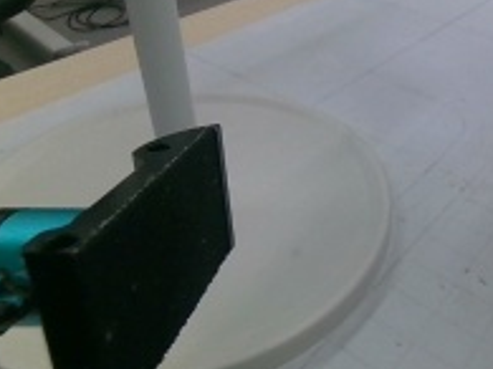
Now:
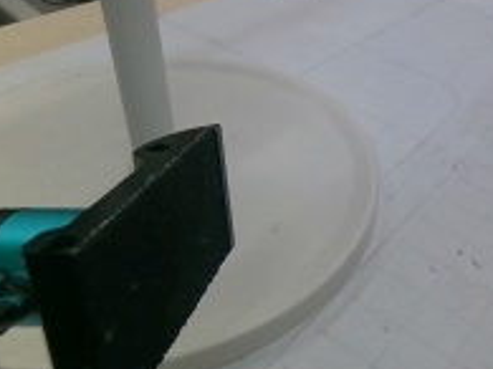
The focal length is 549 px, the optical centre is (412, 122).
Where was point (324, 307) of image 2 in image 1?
[342, 323]
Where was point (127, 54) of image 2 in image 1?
[160, 98]
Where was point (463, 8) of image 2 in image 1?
[471, 31]
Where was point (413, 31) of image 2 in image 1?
[423, 56]
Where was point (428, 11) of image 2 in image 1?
[437, 35]
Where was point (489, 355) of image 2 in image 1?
out of view
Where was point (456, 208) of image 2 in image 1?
[463, 228]
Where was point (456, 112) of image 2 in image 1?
[464, 135]
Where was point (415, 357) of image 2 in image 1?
out of view
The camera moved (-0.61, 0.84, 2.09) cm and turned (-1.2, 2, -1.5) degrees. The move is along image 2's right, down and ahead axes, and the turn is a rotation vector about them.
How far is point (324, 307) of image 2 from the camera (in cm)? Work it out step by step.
Same point in image 1: (342, 323)
Lens distortion: small
Corrected for the turn = (342, 323) rotated by (1.2, -2, 1.5) degrees = (318, 309)
Parallax in x = 318 - 324 = -6 px, too small to triangulate
Depth by eye: about 22.0 cm
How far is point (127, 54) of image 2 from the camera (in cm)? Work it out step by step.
Same point in image 1: (160, 98)
Lens distortion: small
Corrected for the turn = (160, 98) rotated by (1.2, -2, 1.5) degrees = (137, 79)
Parallax in y = 79 - 54 = 25 px
Pixels from centre = 79 - 122 = -43 px
Depth = (focal length * move down - pixels from centre * move ahead) / parallax = (549 * 0.84 - (-43) * 2.09) / 25 = (461.16 - (-89.87)) / 25 = 551.03 / 25 = 22.0 cm
